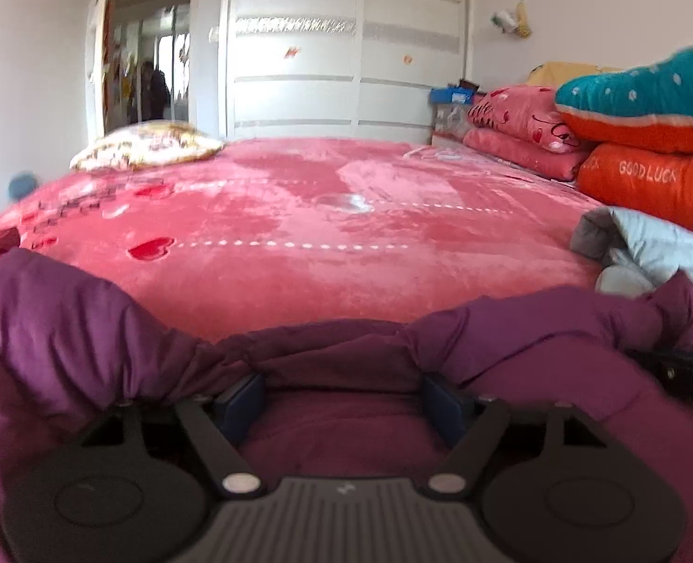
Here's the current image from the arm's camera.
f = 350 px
larger camera distance pixel [245, 95] or pixel [527, 79]: pixel [245, 95]
more distant: pixel [325, 39] or pixel [190, 135]: pixel [325, 39]
pixel [405, 359] depth: 15.0 cm
estimated depth of pixel [638, 252]: 27.5 cm
spatial distance pixel [325, 39] to pixel [490, 359]: 228.4 cm
camera-to-pixel [490, 359] distance: 14.9 cm
